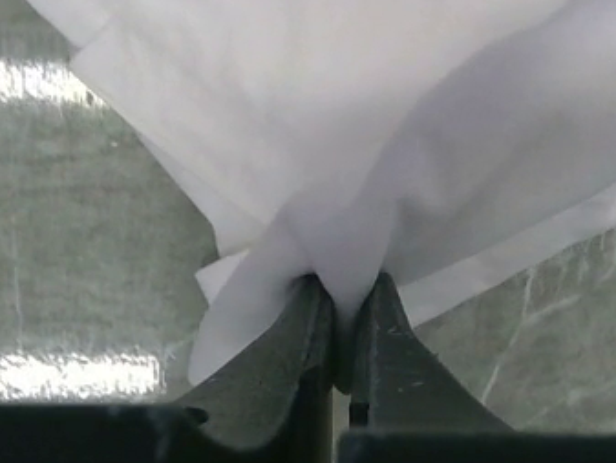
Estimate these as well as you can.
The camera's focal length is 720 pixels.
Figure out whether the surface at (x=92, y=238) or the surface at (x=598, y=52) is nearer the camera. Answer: The surface at (x=598, y=52)
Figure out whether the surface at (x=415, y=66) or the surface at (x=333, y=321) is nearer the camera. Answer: The surface at (x=333, y=321)
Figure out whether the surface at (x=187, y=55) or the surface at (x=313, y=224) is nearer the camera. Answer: The surface at (x=313, y=224)
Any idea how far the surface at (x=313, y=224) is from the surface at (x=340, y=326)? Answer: Approx. 34 mm
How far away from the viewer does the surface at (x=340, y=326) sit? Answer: Approx. 111 mm
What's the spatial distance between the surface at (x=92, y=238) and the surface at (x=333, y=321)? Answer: Approx. 184 mm
